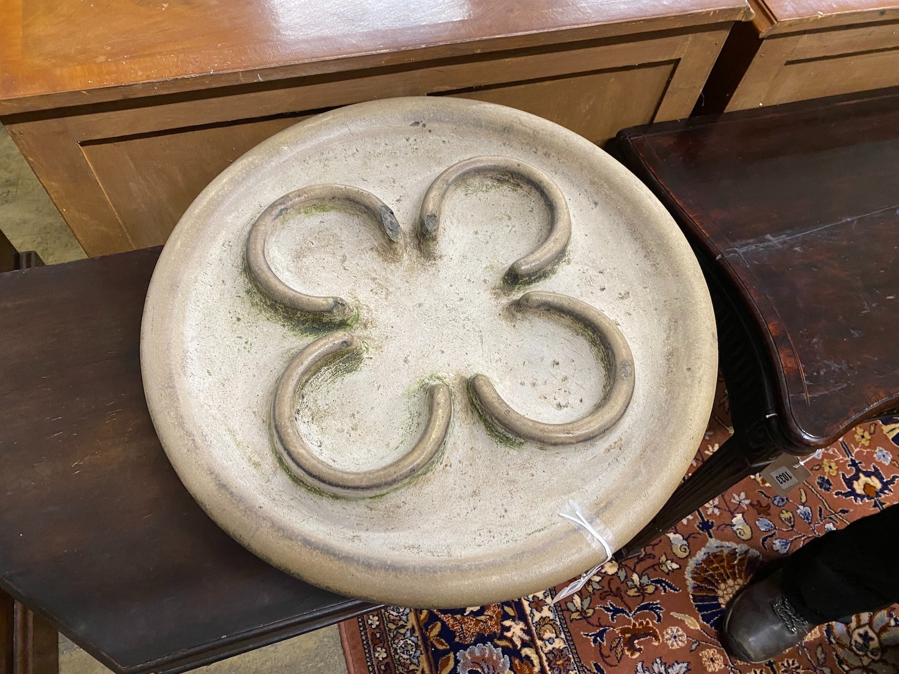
Would the leather boot go between two walls 5.4 centimetres apart?
Options: Yes | No
Answer:
No
Q: distance between the circular stoneware dish at pixel x=429, y=350 and the table leg at pixel x=707, y=484?
Options: 19 centimetres | 39 centimetres
Answer:
39 centimetres
Tell me: the leather boot or the circular stoneware dish, which is nearer the camera?
Options: the leather boot | the circular stoneware dish
Answer:
the circular stoneware dish
